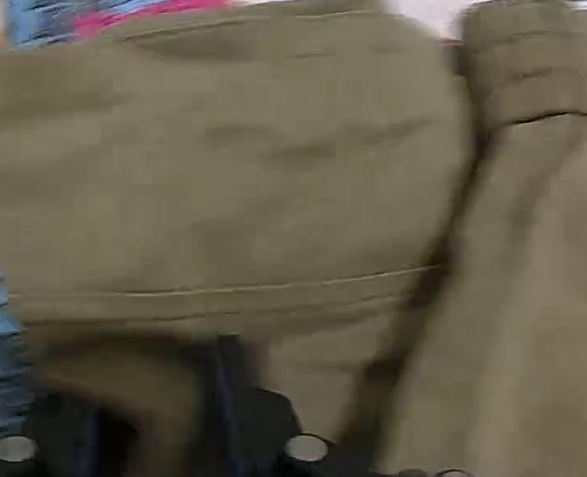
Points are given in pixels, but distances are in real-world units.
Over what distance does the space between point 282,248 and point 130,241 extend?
3.5 centimetres

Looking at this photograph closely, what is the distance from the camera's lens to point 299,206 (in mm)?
122

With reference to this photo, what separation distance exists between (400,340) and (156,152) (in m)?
0.077

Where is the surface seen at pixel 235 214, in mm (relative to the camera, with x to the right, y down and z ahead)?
(-14, -6, 117)

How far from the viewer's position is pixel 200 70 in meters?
0.124

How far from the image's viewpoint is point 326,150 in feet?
0.416

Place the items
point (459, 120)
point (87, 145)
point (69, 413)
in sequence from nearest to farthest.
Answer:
point (69, 413) < point (87, 145) < point (459, 120)

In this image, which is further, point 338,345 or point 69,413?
point 338,345

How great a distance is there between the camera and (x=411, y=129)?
0.135 metres

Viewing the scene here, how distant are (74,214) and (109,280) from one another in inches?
0.69

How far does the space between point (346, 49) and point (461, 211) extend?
0.180 feet

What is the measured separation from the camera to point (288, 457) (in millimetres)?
77

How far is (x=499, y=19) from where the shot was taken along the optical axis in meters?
0.153

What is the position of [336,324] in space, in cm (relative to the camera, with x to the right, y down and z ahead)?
(1.1, 2.1, 12.3)

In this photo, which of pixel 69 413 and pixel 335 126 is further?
pixel 335 126

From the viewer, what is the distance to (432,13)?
0.183 meters

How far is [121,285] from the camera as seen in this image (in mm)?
108

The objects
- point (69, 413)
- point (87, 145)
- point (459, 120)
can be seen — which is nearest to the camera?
point (69, 413)

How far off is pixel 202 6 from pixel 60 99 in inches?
2.38

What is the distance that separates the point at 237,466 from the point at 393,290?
0.217 ft

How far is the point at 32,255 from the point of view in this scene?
10.4 centimetres

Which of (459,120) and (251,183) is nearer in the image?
(251,183)

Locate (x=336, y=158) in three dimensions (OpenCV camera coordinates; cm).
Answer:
(1.1, -2.0, 12.7)
